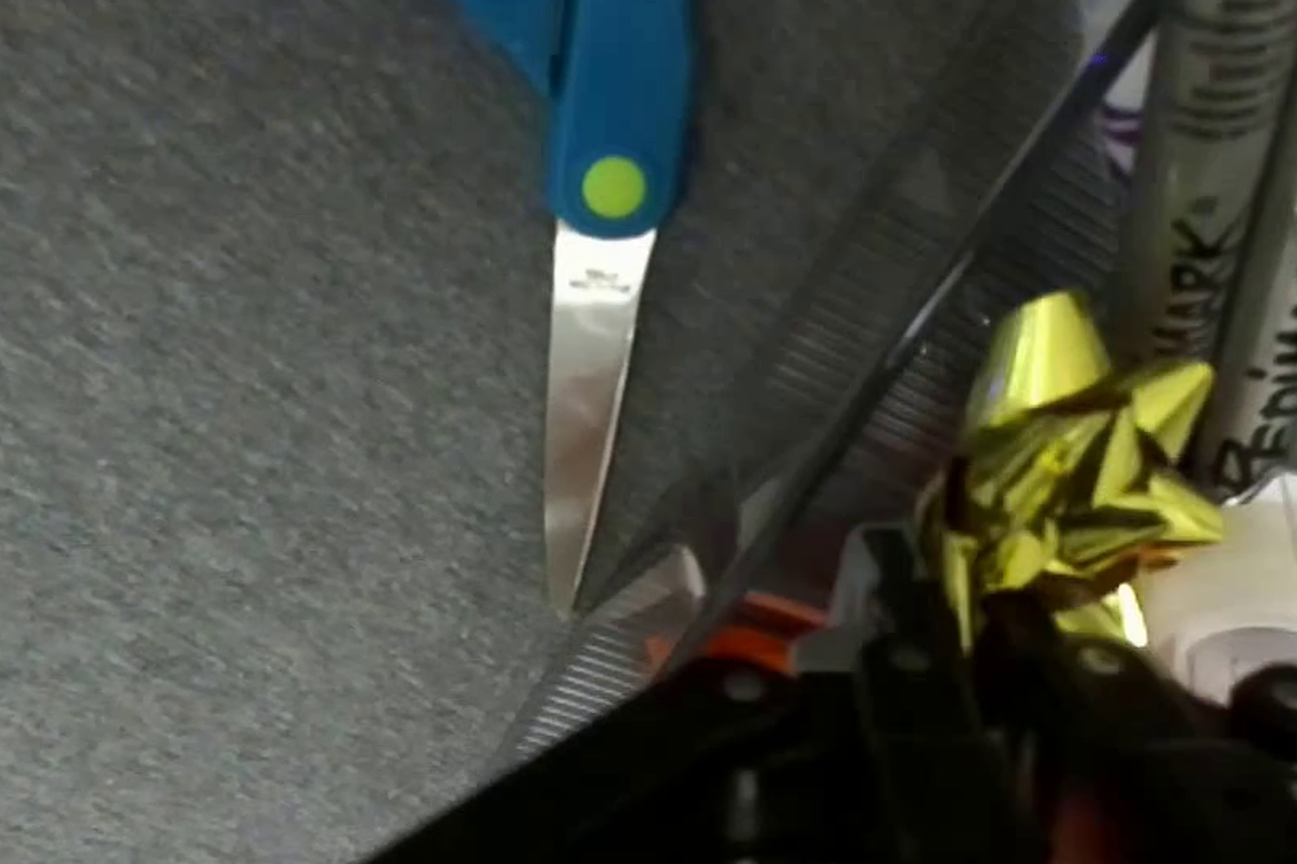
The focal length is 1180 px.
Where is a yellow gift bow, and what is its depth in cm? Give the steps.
Pixel: (1058, 508)
Endpoints: (960, 443), (1190, 546)
Apparent size = sqrt((1190 - 960)**2 + (546 - 443)**2) = 252 px
Real size ~ 3.3 cm
Distance = focal length * real size / apparent size = 1180 * 3.3 / 252 = 15.5 cm
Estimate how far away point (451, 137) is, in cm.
19.0
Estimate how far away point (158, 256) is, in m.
0.192
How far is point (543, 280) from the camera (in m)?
0.207
